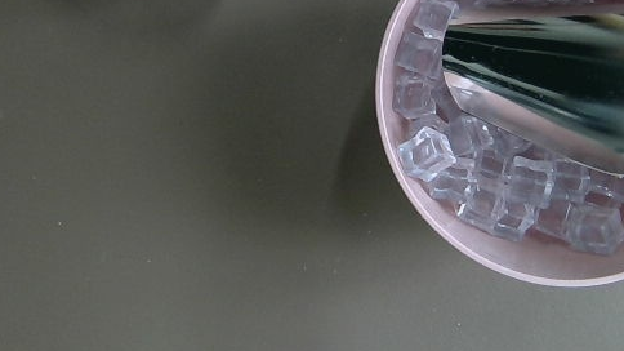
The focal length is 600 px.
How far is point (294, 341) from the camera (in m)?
0.396
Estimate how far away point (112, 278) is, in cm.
39.9
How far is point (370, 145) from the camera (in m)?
0.410
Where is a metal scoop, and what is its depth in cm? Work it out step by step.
Location: (620, 88)
Opposite edges: (606, 8), (606, 170)
Apparent size = 170 - 8 = 162 px
Actual size ≈ 8.7 cm
Distance from the camera = focal length × actual size / apparent size = 600 × 8.7 / 162 = 32.2 cm
